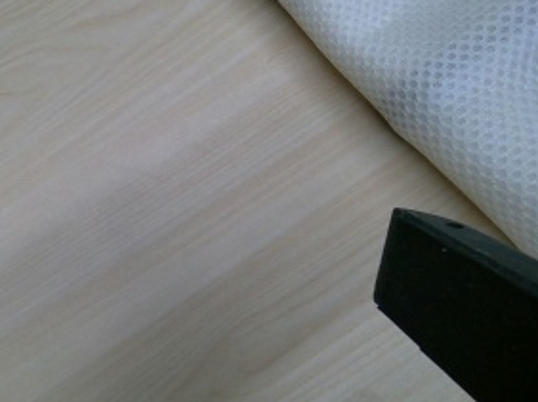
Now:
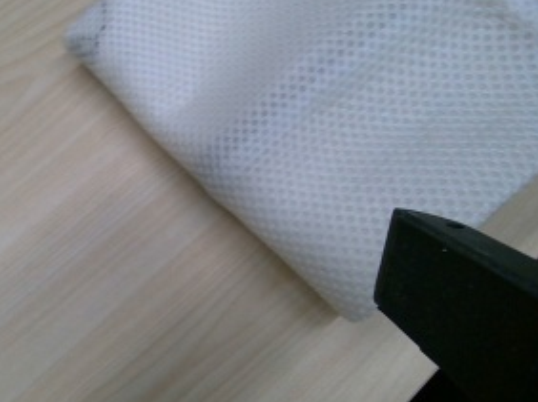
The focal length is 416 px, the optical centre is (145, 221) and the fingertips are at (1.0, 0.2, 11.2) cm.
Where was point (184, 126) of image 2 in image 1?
[379, 50]
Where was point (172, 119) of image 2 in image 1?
[365, 41]
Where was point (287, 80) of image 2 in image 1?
[526, 2]
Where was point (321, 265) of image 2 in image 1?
[526, 217]
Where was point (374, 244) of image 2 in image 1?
out of view
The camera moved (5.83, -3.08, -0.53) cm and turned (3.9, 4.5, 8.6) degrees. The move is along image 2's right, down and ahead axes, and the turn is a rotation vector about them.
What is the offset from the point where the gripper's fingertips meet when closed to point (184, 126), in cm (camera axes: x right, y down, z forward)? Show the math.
In image 1: (379, 50)
Lens distortion: small
Corrected for the turn = (379, 50) rotated by (-3.9, -4.5, -8.6) degrees = (308, 59)
Disparity in x = 308 - 184 = 124 px
Pixels from centre = 308 - 145 = 163 px
Depth = (focal length · move right - pixels from centre · move ahead) / disparity = (416 · 5.83 - 163 · (-0.53)) / 124 = (2425.28 - (-86.39)) / 124 = 2511.67 / 124 = 20.3 cm
Right of the camera = (x - centre x) · depth / focal length = (184 - 145) · 20.3 / 416 = 1.9 cm
Down from the camera = (y - centre y) · depth / focal length = (126 - 221) · 20.3 / 416 = -4.6 cm
Offset = (right, down, depth) - fingertips = (1.9, -4.6, 20.3) - (1.0, 0.2, 11.2) = (0.9, -4.8, 9.1) cm
Is that point where the fingertips would close? no
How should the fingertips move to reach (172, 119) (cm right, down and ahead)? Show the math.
In image 1: (365, 41)
Lens distortion: small
Corrected for the turn = (365, 41) rotated by (-3.9, -4.5, -8.6) degrees = (294, 53)
Disparity in x = 294 - 172 = 122 px
Pixels from centre = 294 - 145 = 149 px
Depth = (focal length · move right - pixels from centre · move ahead) / disparity = (416 · 5.83 - 149 · (-0.53)) / 122 = (2425.28 - (-78.97)) / 122 = 2504.25 / 122 = 20.5 cm
Right of the camera = (x - centre x) · depth / focal length = (172 - 145) · 20.5 / 416 = 1.3 cm
Down from the camera = (y - centre y) · depth / focal length = (119 - 221) · 20.5 / 416 = -5.0 cm
Offset = (right, down, depth) - fingertips = (1.3, -5.0, 20.5) - (1.0, 0.2, 11.2) = (0.3, -5.2, 9.3) cm
Is that point where the fingertips would close? no
